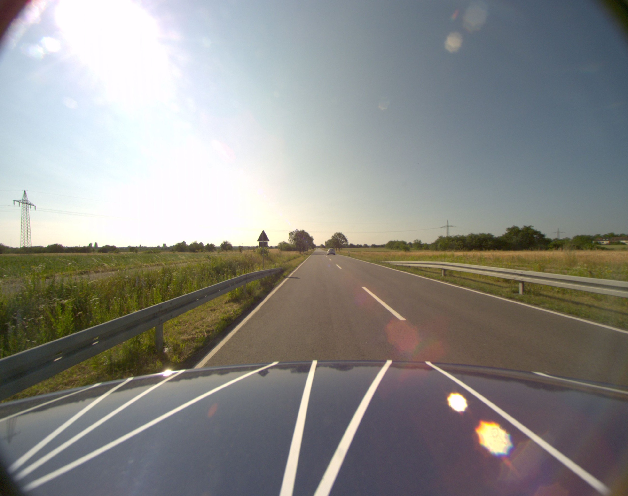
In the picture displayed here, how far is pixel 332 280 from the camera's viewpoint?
11131 millimetres

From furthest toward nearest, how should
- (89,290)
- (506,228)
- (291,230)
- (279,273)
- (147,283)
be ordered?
(506,228) > (291,230) > (279,273) > (147,283) > (89,290)

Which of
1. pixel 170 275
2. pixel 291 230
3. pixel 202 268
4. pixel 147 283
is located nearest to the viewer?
pixel 147 283

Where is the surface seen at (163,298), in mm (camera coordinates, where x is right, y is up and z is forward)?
(-4633, -1478, 6740)

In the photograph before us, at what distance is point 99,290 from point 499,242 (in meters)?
89.8

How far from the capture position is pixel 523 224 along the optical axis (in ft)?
233

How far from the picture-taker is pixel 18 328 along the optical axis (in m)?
3.75

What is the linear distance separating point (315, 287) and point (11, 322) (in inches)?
303

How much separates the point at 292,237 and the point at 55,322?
61835mm

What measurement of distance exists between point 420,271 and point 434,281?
3.09m

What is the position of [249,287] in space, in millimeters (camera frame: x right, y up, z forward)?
(-2273, -1297, 7652)

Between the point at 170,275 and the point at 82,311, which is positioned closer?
the point at 82,311

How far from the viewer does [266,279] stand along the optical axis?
33.6 feet

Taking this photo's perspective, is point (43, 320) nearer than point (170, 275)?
Yes

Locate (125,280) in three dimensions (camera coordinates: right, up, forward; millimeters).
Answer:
(-5416, -852, 6300)

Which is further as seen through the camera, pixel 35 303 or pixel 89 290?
pixel 89 290

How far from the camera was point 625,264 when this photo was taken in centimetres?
1004

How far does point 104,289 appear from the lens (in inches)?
227

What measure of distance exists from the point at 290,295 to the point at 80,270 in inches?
405

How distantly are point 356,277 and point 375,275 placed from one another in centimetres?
141

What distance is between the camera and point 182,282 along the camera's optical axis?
808cm

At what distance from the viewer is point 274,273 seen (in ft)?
41.5

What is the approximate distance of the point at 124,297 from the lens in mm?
5604
